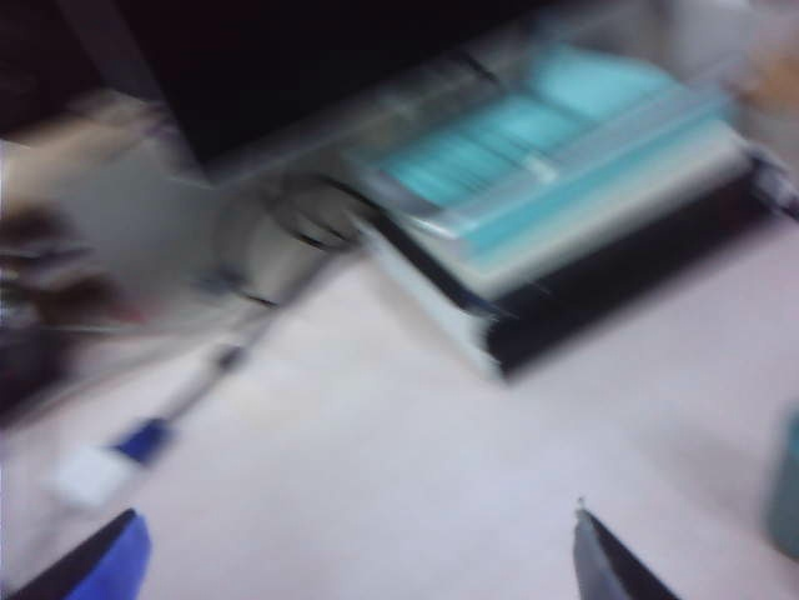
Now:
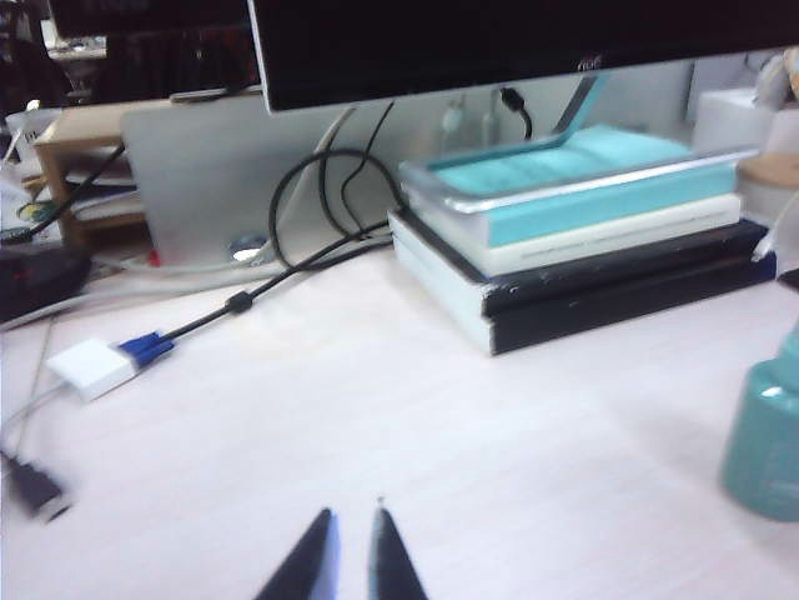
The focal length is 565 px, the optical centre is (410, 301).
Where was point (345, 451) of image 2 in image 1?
[365, 544]
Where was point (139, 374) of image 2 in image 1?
[143, 473]
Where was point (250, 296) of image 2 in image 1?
[242, 352]
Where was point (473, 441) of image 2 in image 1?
[497, 509]
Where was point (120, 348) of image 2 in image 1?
[119, 450]
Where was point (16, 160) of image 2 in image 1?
out of view
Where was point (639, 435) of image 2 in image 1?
[671, 472]
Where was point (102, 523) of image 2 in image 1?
out of view
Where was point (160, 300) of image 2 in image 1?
[149, 370]
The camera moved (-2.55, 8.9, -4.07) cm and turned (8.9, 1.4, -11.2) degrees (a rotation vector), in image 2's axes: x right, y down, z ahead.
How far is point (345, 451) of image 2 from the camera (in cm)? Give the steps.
Same point in image 1: (365, 544)
Lens distortion: small
Corrected for the turn = (365, 544) rotated by (-8.9, -1.4, 11.2) degrees = (287, 640)
Parallax in y = 640 - 451 = 189 px
Pixels from centre = 640 - 301 = 339 px
Depth = (focal length · move down - pixels from centre · move ahead) / parallax = (565 · 8.9 - 339 · (-4.07)) / 189 = (5028.5 - (-1379.73)) / 189 = 6408.23 / 189 = 33.9 cm
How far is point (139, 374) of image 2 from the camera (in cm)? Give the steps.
Same point in image 1: (143, 473)
Lens distortion: small
Corrected for the turn = (143, 473) rotated by (-8.9, -1.4, 11.2) degrees = (71, 515)
Parallax in y = 515 - 374 = 141 px
Pixels from centre = 515 - 301 = 214 px
Depth = (focal length · move down - pixels from centre · move ahead) / parallax = (565 · 8.9 - 214 · (-4.07)) / 141 = (5028.5 - (-870.98)) / 141 = 5899.48 / 141 = 41.8 cm
